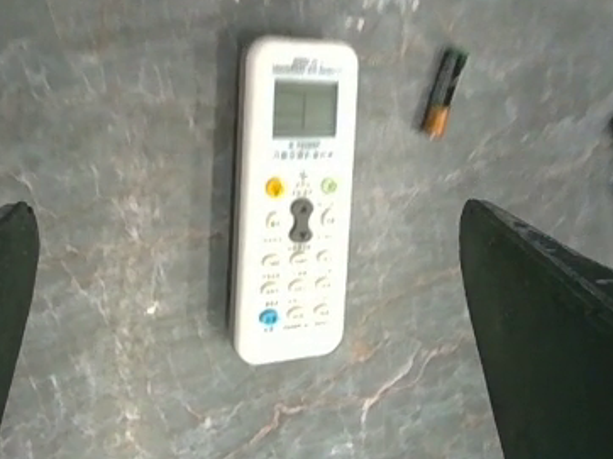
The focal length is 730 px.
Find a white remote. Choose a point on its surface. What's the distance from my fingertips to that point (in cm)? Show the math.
Where the fingertips would meet: pixel (245, 221), depth ≈ 14.9 cm
White remote: pixel (300, 71), depth ≈ 29.0 cm
Forward = object depth - fingertip depth = 29.0 - 14.9 = 14.1 cm
Right of the fingertips ≈ 2.0 cm
Down from the fingertips ≈ -4.1 cm
Total distance = √(forward² + right² + down²) = √(14.1² + 2.0² + (-4.1)²) = 14.8 cm
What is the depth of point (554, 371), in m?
0.10
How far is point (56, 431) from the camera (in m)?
0.28
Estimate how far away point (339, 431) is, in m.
0.34
